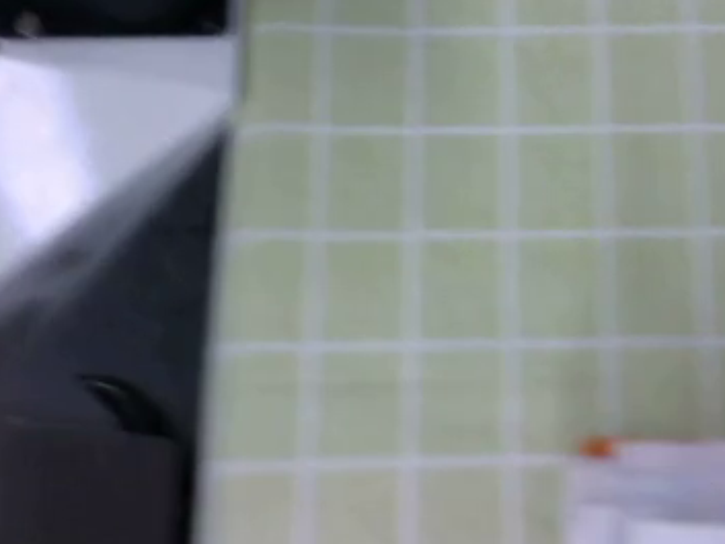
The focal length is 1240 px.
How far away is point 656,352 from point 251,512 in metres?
0.176

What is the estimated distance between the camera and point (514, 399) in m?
0.500

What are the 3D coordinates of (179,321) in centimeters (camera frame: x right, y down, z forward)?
(-7.3, 2.0, 49.7)

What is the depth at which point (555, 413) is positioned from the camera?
50.0 centimetres

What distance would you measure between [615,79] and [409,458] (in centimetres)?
19.0

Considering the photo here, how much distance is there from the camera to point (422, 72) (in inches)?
21.09

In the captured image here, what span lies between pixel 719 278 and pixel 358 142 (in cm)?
16.1

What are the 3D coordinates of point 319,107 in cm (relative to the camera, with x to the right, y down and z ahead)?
(-1.8, -7.0, 52.7)

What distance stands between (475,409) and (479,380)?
0.012m

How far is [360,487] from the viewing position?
0.484 m

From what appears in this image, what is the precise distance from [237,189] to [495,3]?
14.4 cm

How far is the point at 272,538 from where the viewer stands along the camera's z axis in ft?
1.560

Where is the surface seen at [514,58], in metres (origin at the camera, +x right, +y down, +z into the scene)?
(0.066, -0.094, 0.541)

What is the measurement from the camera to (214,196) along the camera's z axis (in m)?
0.513

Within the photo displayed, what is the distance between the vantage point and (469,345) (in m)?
0.504

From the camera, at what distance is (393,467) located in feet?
1.598

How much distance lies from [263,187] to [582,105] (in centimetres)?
14.3

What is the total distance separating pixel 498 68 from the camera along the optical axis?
539 mm
